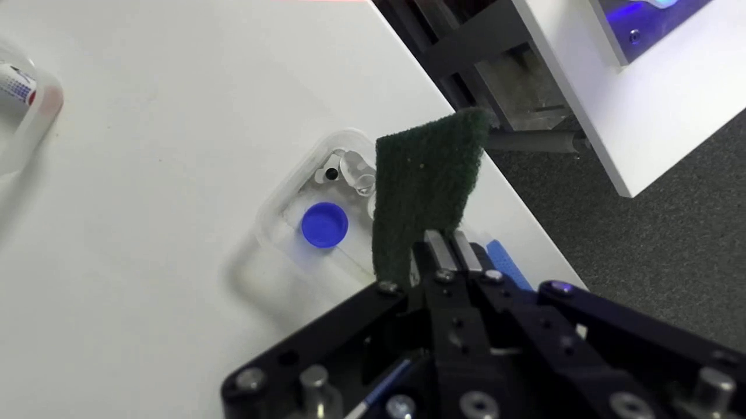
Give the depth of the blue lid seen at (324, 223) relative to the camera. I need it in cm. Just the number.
35.9

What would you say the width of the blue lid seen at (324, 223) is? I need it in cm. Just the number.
3.8

